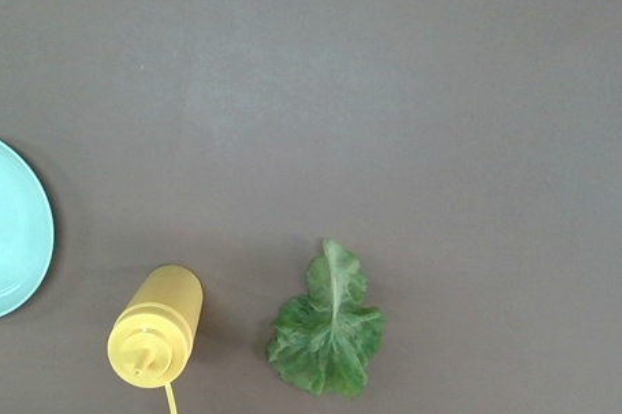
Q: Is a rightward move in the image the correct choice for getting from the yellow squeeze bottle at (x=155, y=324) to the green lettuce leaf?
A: yes
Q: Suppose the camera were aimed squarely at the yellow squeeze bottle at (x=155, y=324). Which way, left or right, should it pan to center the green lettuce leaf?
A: right
